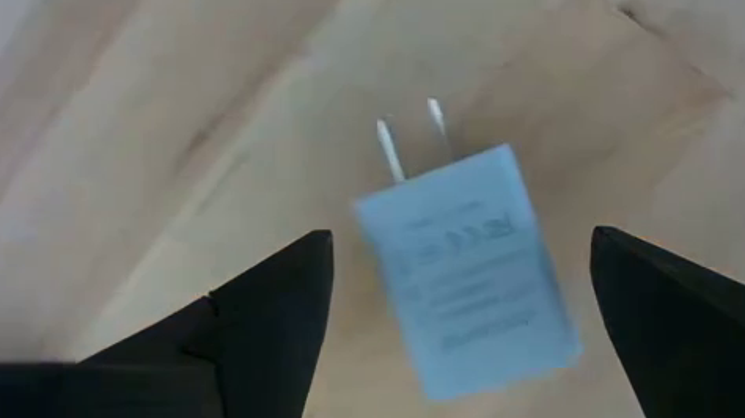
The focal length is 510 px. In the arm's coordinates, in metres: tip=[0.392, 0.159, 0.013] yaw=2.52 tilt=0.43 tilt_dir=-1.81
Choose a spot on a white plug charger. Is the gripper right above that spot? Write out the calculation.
White plug charger: at (467, 275)
Where the gripper would land: (474, 253)
Gap right in the picture ≈ -0.002 m
Gap up in the picture ≈ -0.005 m
Picture right, in the arm's axes = (cos(yaw), sin(yaw)) = (cos(2.52), sin(2.52)) = (-0.813, 0.582)
Picture up, in the arm's axes = (-sin(yaw), cos(yaw)) = (-0.582, -0.813)
Move = gap right * picture right + gap up * picture up = -0.002 * (-0.813, 0.582) + (-0.005) * (-0.582, -0.813) = (0.005, 0.003) m
New position = tip + move = (0.392, 0.159) + (0.005, 0.003) = (0.397, 0.162) m
Length of the move = sqrt(0.005^2 + 0.003^2) = 0.006 m
Lined up (within 0.02 m)? 0.006 < 0.02, so yes
